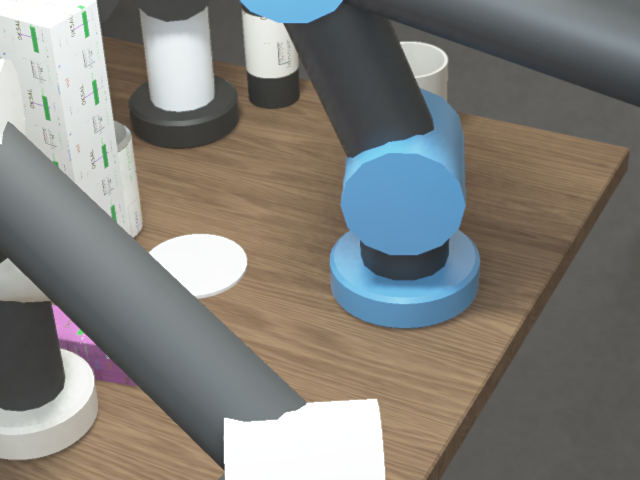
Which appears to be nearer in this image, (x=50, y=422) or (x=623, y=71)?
(x=623, y=71)

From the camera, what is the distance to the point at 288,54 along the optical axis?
4.959ft

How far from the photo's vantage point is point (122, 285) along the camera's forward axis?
81.5 centimetres

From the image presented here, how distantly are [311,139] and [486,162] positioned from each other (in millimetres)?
196

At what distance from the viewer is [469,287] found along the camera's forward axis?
3.968ft

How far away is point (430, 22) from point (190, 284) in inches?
15.04

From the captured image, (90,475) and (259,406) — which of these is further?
(90,475)

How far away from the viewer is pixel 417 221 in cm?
114.7

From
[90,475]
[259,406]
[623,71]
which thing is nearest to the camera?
[259,406]

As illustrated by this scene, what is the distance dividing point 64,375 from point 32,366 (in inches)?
2.08

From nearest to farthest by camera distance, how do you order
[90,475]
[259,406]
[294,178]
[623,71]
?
[259,406] → [623,71] → [90,475] → [294,178]

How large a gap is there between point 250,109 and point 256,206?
0.668 ft

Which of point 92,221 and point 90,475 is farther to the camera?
point 90,475

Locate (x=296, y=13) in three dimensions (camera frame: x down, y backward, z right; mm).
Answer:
(-176, -1045, -18)

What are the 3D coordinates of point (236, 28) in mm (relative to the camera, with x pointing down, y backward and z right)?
(-515, -3275, -203)

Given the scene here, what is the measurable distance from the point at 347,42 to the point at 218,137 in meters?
0.429

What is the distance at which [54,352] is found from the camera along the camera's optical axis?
1075 mm

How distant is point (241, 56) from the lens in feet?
10.339

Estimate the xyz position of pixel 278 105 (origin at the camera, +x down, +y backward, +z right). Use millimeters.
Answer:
(-154, -1541, -48)

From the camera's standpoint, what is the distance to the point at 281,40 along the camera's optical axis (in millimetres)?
1496

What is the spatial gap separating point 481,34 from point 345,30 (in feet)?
0.403

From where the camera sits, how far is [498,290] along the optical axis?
1.246m

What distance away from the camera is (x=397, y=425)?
1.101 meters
